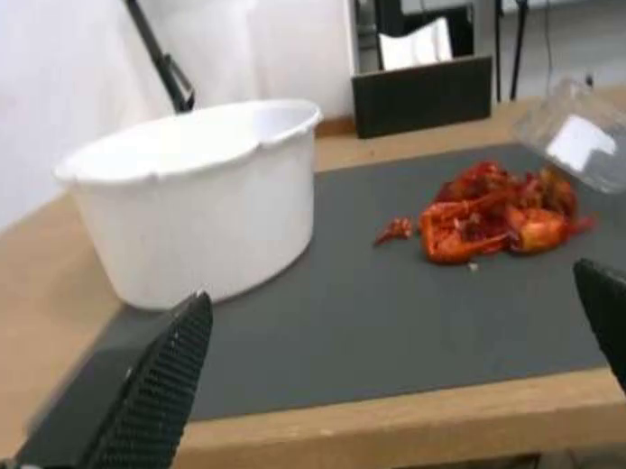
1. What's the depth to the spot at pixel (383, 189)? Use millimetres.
510 millimetres.
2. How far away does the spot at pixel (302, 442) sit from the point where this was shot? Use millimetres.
230 millimetres.
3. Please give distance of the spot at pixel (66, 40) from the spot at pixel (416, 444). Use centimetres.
87.3 centimetres.
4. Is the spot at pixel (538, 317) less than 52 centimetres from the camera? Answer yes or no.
Yes.
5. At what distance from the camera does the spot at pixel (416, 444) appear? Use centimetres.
22.2 centimetres.
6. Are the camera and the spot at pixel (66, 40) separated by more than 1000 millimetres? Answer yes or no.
No.
